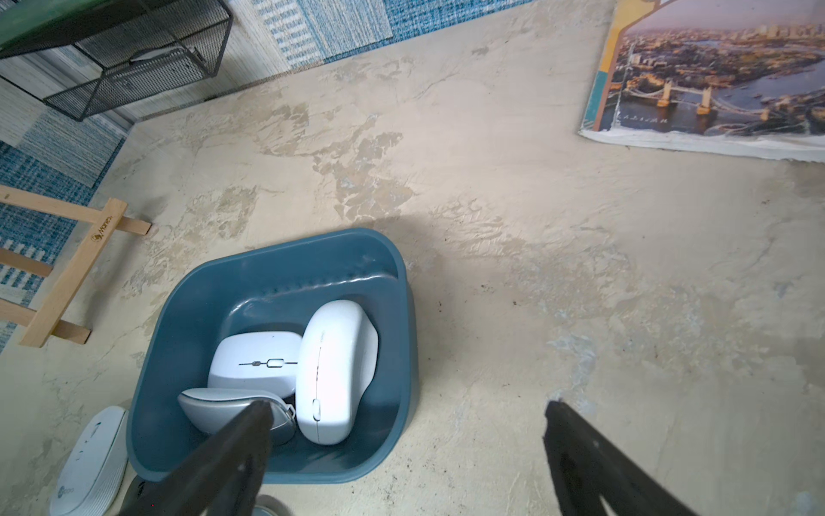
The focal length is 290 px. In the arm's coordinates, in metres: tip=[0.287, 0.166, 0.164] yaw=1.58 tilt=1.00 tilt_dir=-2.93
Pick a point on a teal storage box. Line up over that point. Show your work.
Teal storage box: pixel (256, 291)
Spot straight below the gripper: (468, 426)
Offset right in the picture ≈ -0.223 m
Offset up in the picture ≈ 0.123 m
Picture right, in the arm's axes = (cos(yaw), sin(yaw)) = (cos(1.58), sin(1.58)) = (-0.009, 1.000)
Picture up, in the arm's axes = (-sin(yaw), cos(yaw)) = (-1.000, -0.009)
Move = offset right × picture right + offset up × picture up = -0.223 × (-0.009, 1.000) + 0.123 × (-1.000, -0.009) = (-0.121, -0.224) m
Goal = tip + move = (0.287, 0.166) + (-0.121, -0.224) = (0.166, -0.058) m
Distance to move = √((-0.121)² + (-0.224)²) = 0.255 m
Lined up to begin with (within 0.02 m)? 0.255 ≥ 0.02, so no
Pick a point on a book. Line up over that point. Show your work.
Book: pixel (711, 72)
Spot straight below the gripper: (468, 426)
Offset right in the picture ≈ 0.243 m
Offset up in the picture ≈ 0.257 m
Picture right, in the arm's axes = (cos(yaw), sin(yaw)) = (cos(1.58), sin(1.58)) = (-0.009, 1.000)
Picture up, in the arm's axes = (-sin(yaw), cos(yaw)) = (-1.000, -0.009)
Move = offset right × picture right + offset up × picture up = 0.243 × (-0.009, 1.000) + 0.257 × (-1.000, -0.009) = (-0.259, 0.241) m
Goal = tip + move = (0.287, 0.166) + (-0.259, 0.241) = (0.028, 0.407) m
Distance to move = √((-0.259)² + 0.241²) = 0.354 m
Lined up to begin with (within 0.02 m)? 0.354 ≥ 0.02, so no
